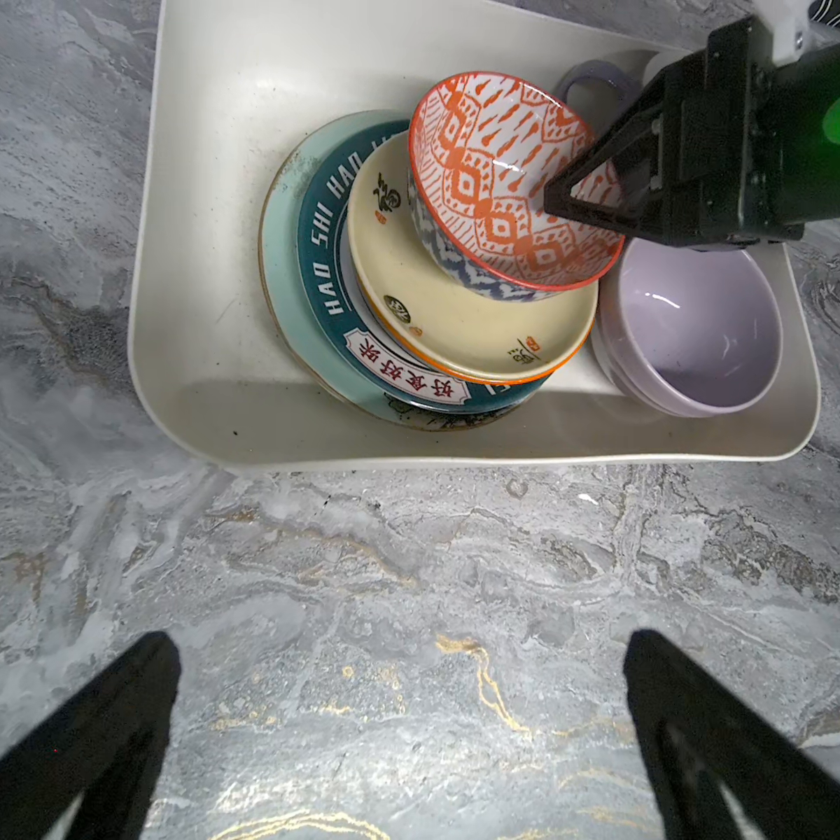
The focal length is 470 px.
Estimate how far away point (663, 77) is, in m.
0.212
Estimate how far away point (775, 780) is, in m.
0.062
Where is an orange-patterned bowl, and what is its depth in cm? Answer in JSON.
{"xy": [486, 166], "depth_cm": 27.8}
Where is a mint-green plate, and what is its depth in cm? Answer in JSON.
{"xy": [280, 291], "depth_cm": 25.6}
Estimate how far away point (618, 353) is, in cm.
27.6
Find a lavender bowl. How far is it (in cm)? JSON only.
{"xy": [696, 327], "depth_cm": 31.9}
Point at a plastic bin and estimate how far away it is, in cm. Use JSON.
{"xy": [194, 218], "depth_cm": 27.5}
